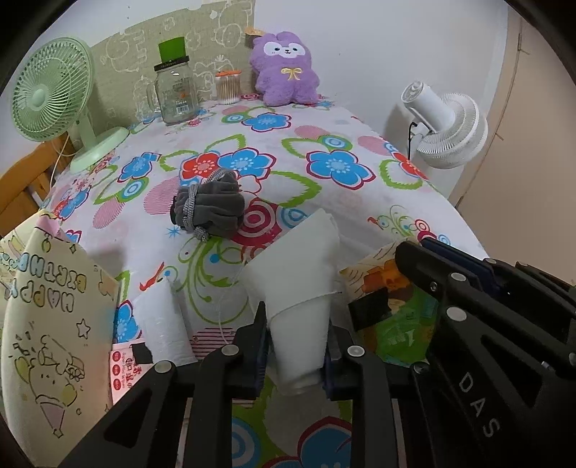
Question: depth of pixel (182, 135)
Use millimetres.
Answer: 314 millimetres

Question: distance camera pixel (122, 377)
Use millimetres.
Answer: 100 millimetres

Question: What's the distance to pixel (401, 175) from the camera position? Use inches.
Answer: 9.7 inches

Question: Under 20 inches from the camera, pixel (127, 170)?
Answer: Yep

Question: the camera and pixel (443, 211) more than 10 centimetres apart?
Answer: Yep

